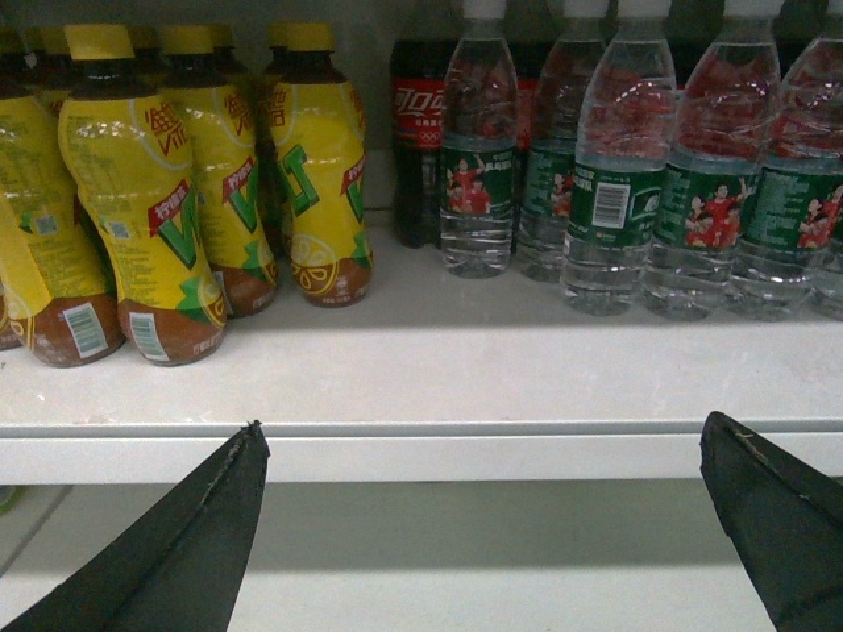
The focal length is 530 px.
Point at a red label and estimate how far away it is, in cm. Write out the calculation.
Pixel: (416, 98)
Edge pixels: (415, 147), (417, 79)
Apparent span = √((417 − 415)² + (147 − 79)²) = 68 px
Actual span ≈ 5.7 cm
Depth = focal length × actual span ÷ apparent span = 530 × 5.7 ÷ 68 = 44.4 cm
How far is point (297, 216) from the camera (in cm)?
39.7
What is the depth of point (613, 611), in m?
0.476
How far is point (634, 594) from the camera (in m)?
0.490
